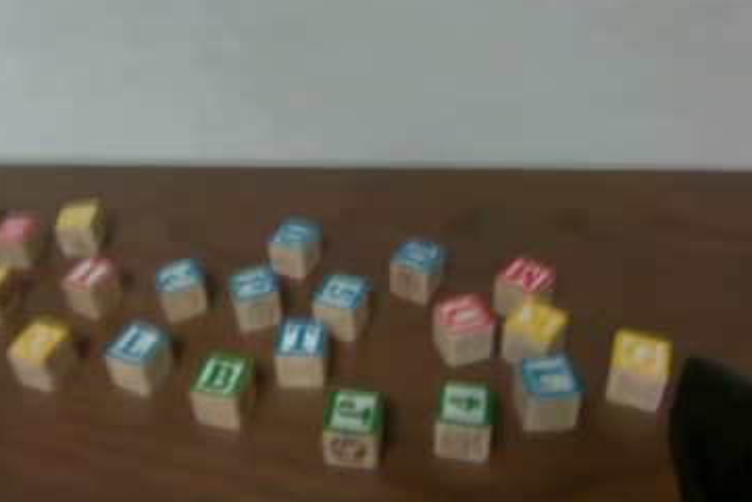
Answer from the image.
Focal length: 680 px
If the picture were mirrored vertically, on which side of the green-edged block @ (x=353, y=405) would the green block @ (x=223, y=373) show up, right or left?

Left.

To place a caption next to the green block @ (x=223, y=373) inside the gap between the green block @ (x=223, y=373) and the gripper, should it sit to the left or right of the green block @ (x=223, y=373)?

Right.

